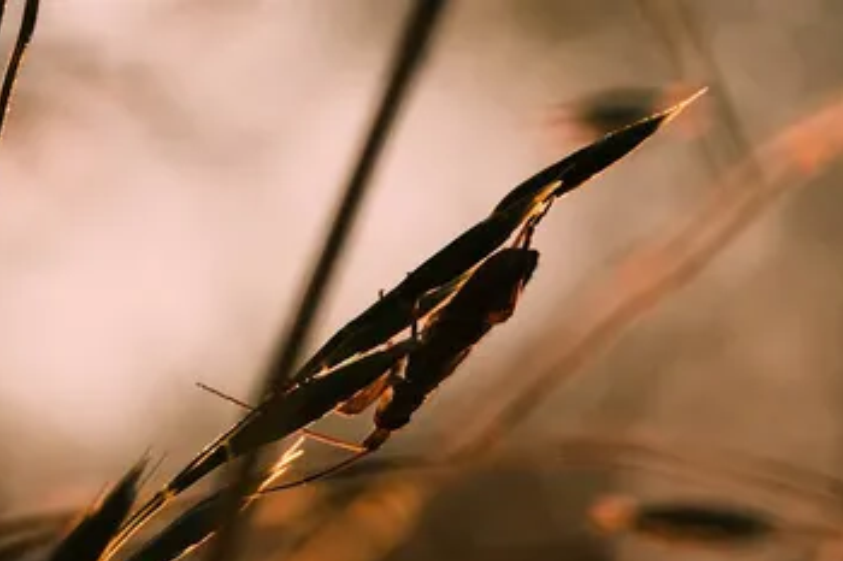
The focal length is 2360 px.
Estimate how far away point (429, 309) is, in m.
0.10
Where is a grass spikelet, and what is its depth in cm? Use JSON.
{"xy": [415, 292], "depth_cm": 10.4}
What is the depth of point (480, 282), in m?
0.10
